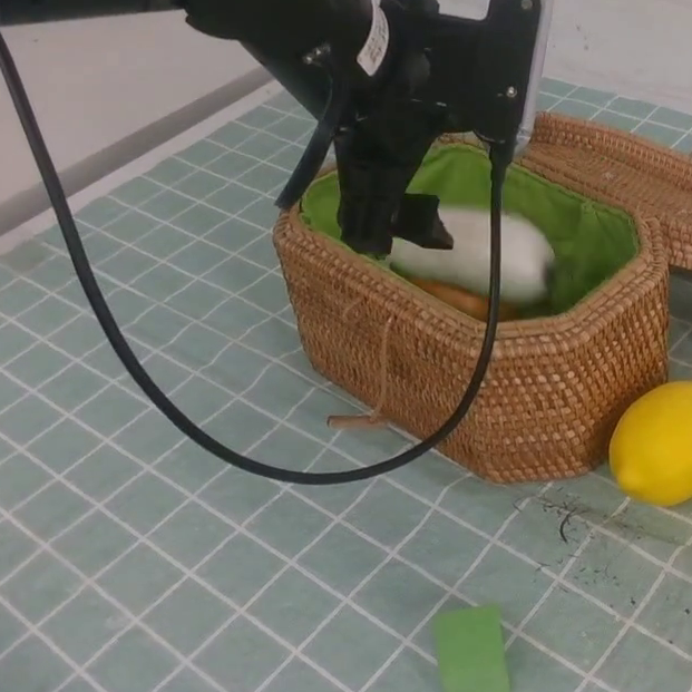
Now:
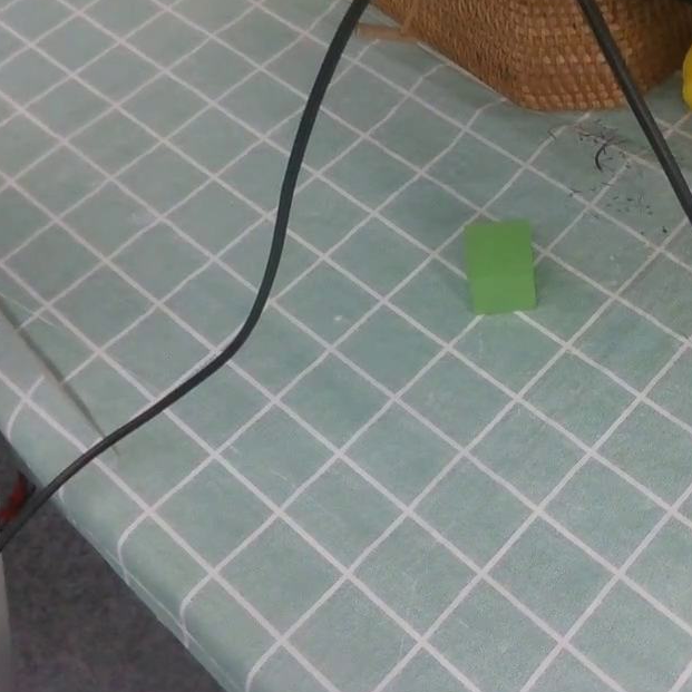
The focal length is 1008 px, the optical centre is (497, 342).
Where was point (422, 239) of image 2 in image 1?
[394, 625]
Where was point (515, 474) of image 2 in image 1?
out of view
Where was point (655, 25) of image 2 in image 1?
[603, 404]
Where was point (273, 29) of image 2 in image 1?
[253, 419]
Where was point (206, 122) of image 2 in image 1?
[185, 516]
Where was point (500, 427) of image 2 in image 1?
out of view
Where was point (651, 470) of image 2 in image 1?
out of view
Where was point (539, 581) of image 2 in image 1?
out of view
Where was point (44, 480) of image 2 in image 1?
out of view
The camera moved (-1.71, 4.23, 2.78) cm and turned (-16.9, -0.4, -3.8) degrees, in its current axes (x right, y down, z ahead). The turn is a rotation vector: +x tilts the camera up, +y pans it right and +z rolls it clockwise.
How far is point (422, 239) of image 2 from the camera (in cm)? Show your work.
Match in image 1: (394, 625)
Lens distortion: small
Corrected for the turn = (394, 625) rotated by (16.9, 0.4, 3.8) degrees = (397, 314)
Disparity in y = 314 − 239 = 75 px
Pixels from centre = 314 − 342 = -28 px
Depth = (focal length × move down − pixels from centre × move ahead) / disparity = (1008 × 4.23 − (-28) × 2.78) / 75 = (4263.84 − (-77.84)) / 75 = 4341.68 / 75 = 57.9 cm
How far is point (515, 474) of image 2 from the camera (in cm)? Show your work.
Match in image 1: out of view, so can't triangulate
Depth by eye ≈ 49.1 cm
